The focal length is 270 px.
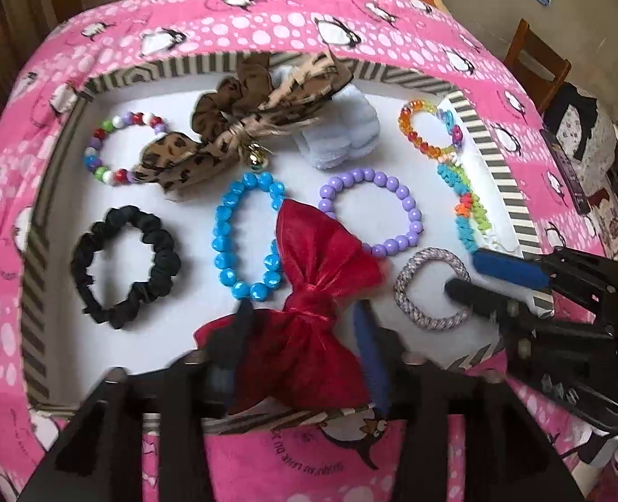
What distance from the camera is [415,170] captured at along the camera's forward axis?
0.635 ft

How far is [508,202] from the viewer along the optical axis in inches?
7.05

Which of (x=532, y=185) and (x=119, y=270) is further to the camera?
(x=532, y=185)

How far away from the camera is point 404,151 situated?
0.198 meters

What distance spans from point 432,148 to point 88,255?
253 mm

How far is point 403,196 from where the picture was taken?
176 mm

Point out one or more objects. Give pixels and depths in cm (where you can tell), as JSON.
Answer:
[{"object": "striped tray", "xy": [36, 262]}, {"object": "red bow", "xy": [315, 280], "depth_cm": 12.8}]

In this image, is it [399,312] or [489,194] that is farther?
[489,194]

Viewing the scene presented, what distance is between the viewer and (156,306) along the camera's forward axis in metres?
0.127

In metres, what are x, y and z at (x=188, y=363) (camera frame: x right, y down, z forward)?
(-0.036, 0.035, 0.073)

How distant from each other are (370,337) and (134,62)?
299mm

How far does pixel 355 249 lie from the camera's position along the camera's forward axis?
13.3 centimetres

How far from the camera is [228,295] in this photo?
5.42 inches

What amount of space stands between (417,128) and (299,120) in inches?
5.19

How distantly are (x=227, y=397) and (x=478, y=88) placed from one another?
0.426 metres

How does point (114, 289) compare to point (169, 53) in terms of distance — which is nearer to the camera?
point (114, 289)

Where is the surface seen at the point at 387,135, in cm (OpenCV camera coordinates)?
(6.4, -9.2, 20.0)

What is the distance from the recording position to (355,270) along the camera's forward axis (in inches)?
5.12
